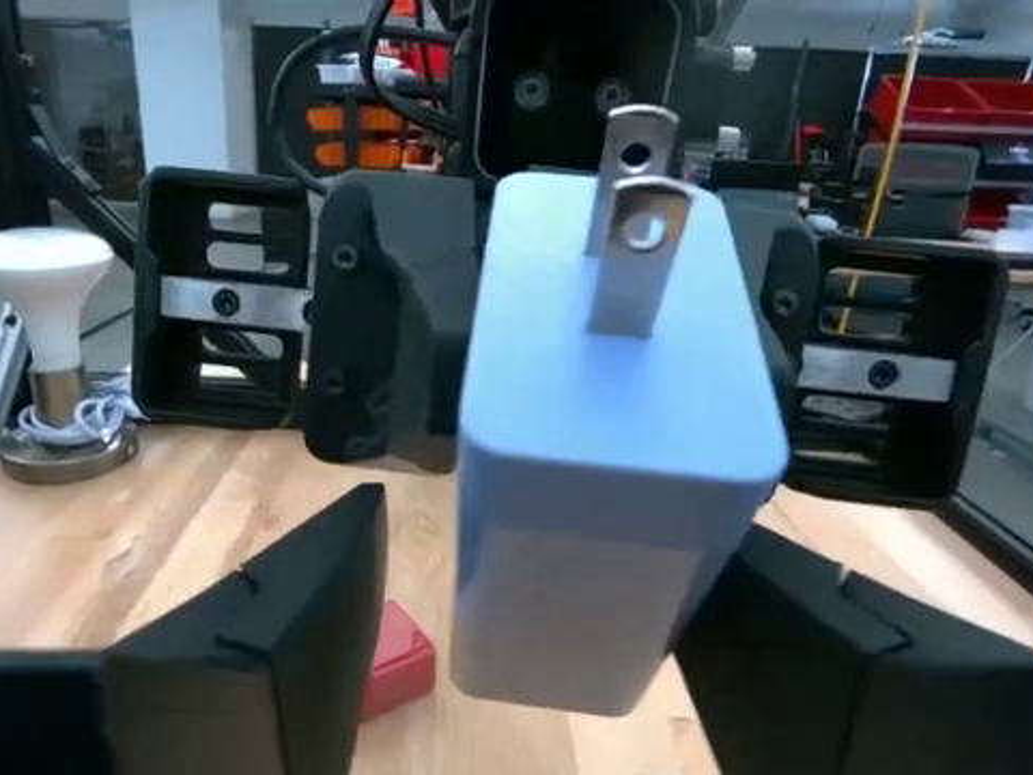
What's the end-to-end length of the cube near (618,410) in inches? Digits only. 3
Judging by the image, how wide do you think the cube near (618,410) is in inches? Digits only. 1
